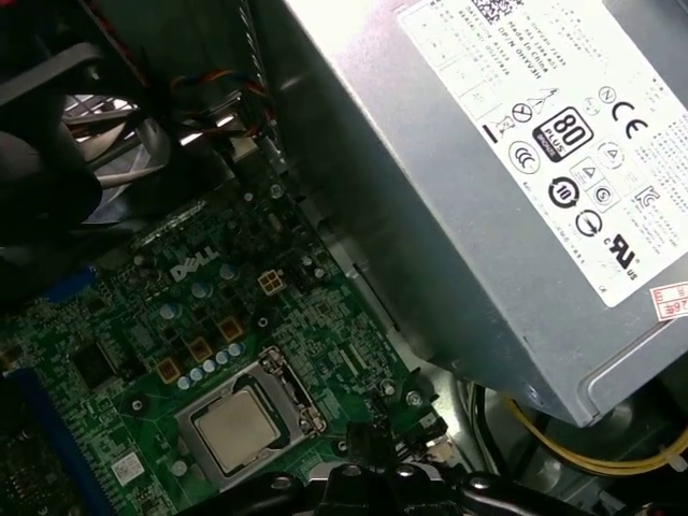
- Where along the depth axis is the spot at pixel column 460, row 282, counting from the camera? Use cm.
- 9.8cm
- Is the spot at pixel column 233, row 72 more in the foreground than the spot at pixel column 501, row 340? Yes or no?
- No
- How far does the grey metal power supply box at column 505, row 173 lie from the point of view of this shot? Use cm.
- 9.0cm
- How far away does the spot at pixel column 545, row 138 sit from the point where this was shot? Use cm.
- 9.2cm
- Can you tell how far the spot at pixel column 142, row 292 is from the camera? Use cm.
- 22.2cm
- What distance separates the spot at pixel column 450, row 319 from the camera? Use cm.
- 12.6cm
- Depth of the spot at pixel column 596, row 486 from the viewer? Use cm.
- 22.5cm
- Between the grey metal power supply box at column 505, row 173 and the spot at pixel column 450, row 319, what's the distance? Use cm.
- 5.1cm
